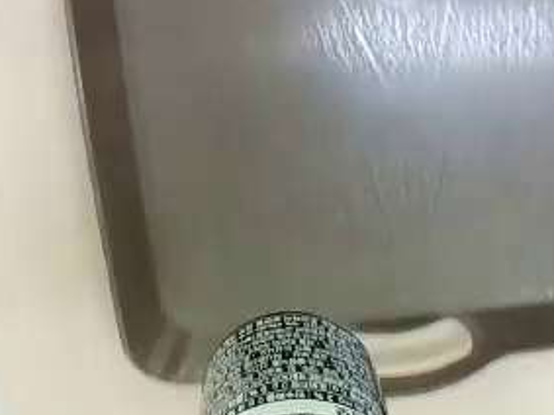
depth reading for the brown tray at x=370, y=102 (centimeters) = 35.2
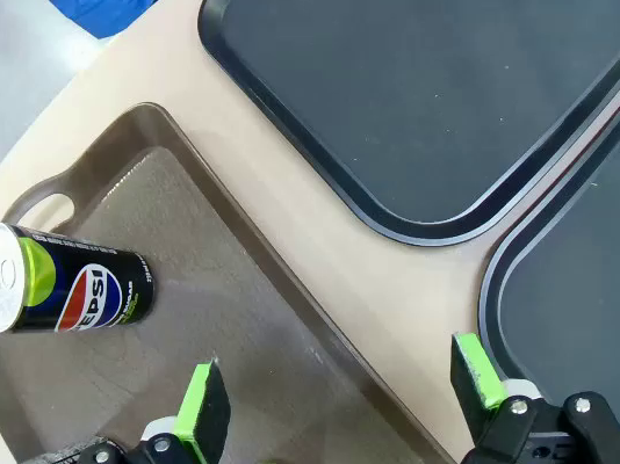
depth reading for the spot at x=535, y=341 (centimeters) = 21.8
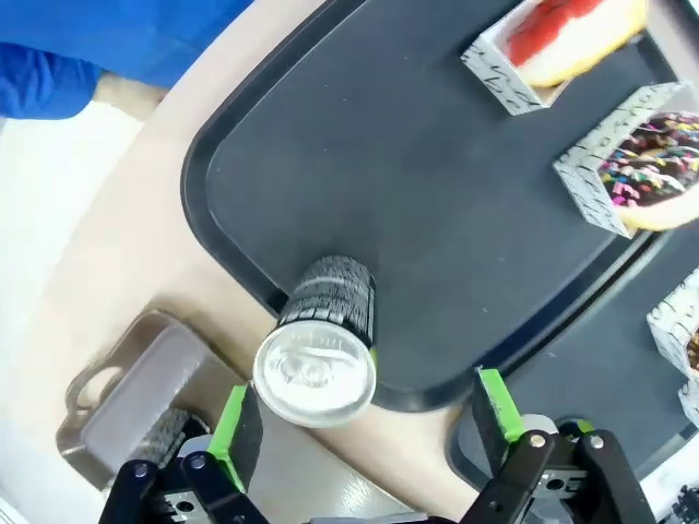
depth reading for the spot at x=409, y=357 (centimeters) = 28.2
